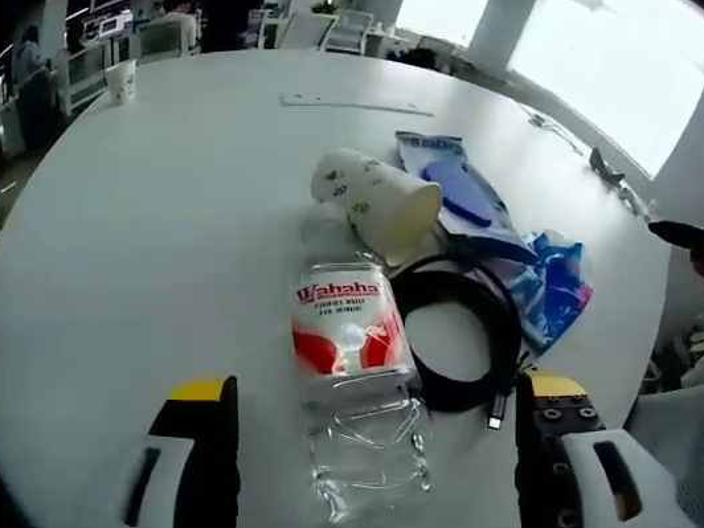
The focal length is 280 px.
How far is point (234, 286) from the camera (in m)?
0.169
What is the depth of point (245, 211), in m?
0.213
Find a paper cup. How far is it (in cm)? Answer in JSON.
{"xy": [392, 205], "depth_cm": 17.4}
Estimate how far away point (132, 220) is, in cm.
17.6
